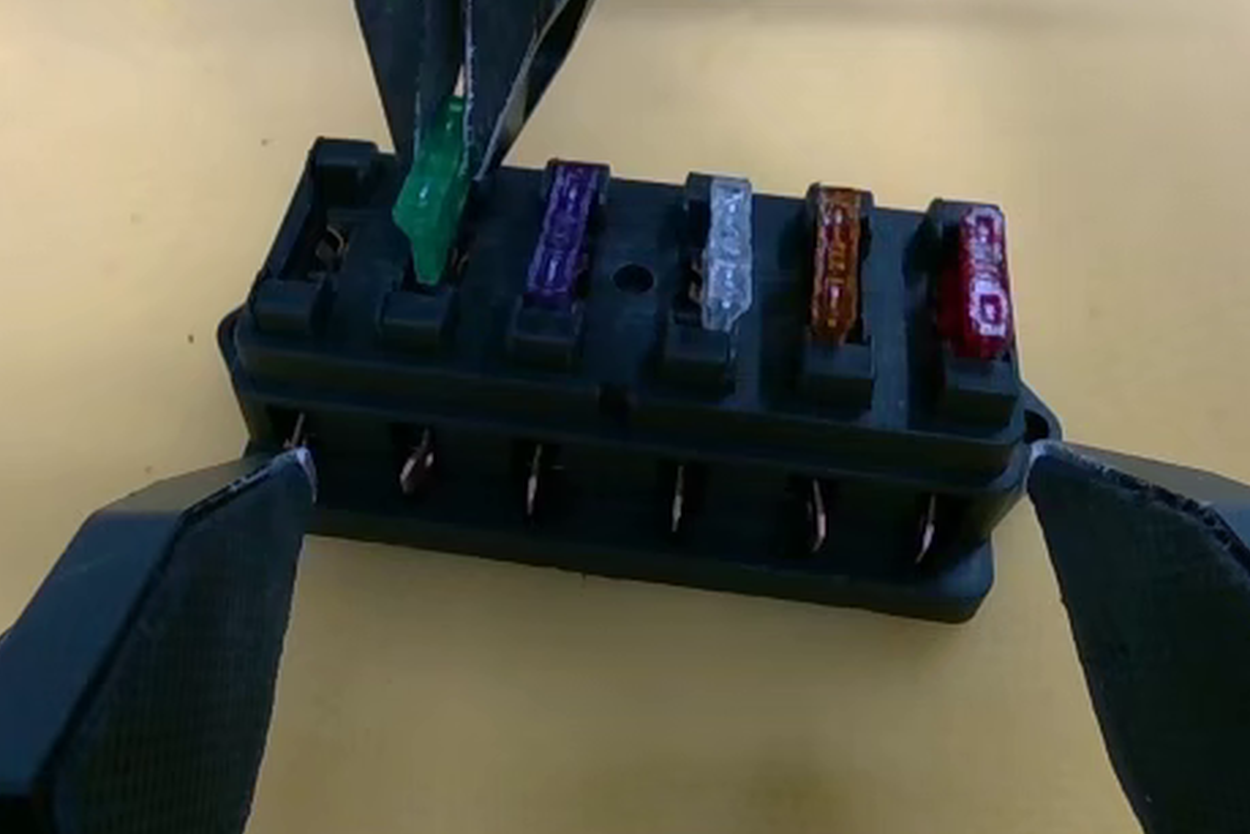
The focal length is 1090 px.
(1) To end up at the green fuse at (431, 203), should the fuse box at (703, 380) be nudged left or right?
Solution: left
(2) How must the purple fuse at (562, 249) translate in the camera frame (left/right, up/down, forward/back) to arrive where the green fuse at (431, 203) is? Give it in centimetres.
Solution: left by 1.5cm, up by 0.5cm and back by 0.2cm
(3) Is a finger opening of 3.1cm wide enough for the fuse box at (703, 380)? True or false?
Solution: false
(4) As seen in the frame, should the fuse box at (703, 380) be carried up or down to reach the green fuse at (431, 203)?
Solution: up
